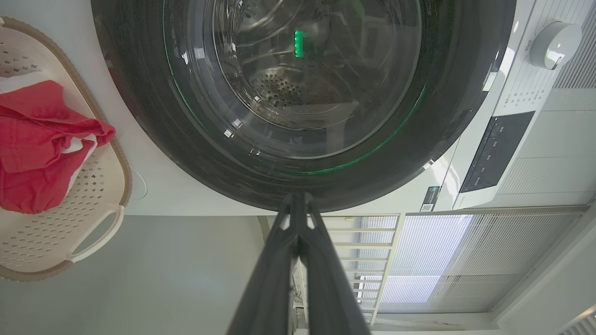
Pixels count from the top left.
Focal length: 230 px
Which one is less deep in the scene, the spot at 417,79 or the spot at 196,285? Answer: the spot at 417,79
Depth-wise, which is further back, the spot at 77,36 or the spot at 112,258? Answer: the spot at 112,258
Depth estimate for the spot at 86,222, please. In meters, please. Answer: about 0.393 m
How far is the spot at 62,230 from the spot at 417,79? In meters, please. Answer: about 0.608 m
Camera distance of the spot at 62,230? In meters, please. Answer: about 0.361 m
